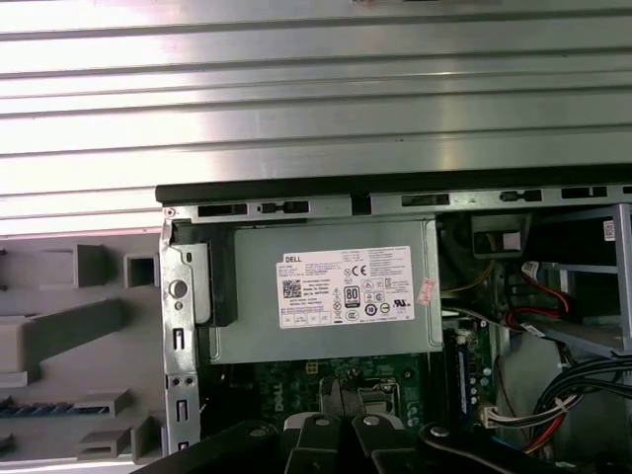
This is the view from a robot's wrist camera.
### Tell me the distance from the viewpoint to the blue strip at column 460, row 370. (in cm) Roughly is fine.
34 cm.

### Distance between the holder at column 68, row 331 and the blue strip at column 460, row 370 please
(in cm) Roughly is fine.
32 cm.

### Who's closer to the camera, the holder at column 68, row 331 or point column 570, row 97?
The holder at column 68, row 331.

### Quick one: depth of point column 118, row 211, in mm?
380 mm.

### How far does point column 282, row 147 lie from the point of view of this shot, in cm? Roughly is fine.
39 cm.

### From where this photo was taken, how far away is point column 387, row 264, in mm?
224 mm.

